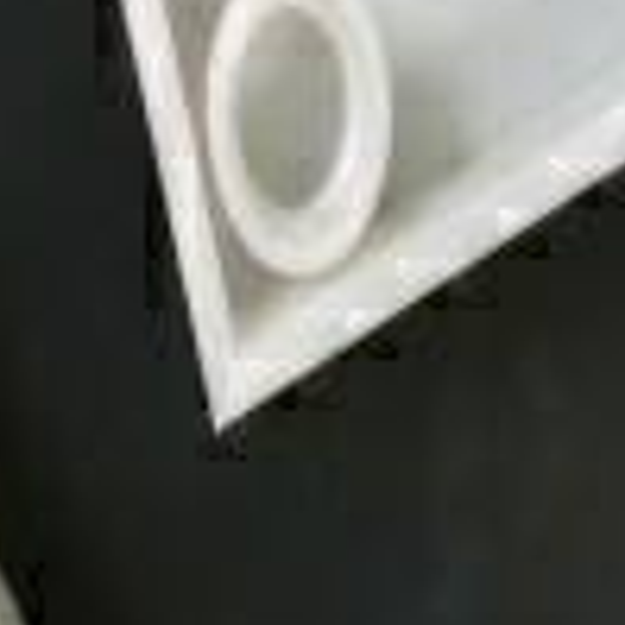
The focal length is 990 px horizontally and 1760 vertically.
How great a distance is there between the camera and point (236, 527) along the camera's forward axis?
0.689 ft

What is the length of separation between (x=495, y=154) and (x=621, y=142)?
0.03 metres

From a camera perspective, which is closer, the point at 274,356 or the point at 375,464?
the point at 274,356

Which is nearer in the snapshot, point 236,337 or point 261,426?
point 236,337

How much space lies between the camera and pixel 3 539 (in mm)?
204

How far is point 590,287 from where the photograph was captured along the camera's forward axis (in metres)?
0.22

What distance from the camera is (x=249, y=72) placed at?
19.8cm

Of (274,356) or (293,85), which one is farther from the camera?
(293,85)

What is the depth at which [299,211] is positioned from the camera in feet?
0.63

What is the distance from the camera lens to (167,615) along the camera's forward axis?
210mm

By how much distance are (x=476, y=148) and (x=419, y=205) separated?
0.059ft

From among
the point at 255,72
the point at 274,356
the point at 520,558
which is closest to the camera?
the point at 274,356

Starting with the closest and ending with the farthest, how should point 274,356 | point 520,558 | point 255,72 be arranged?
point 274,356 < point 255,72 < point 520,558

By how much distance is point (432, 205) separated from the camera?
7.57 inches

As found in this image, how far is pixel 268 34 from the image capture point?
198 mm

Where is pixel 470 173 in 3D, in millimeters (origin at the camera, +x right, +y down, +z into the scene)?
(32, -16, 198)

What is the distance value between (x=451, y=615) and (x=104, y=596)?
75 millimetres

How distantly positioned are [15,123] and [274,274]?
5.3cm

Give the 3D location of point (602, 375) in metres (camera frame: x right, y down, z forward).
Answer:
(0.065, 0.008, 0.219)

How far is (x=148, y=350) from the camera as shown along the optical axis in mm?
204

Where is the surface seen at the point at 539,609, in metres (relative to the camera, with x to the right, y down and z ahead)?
(0.051, 0.038, 0.221)

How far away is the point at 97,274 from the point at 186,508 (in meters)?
0.03

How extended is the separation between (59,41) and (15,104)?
0.43 inches
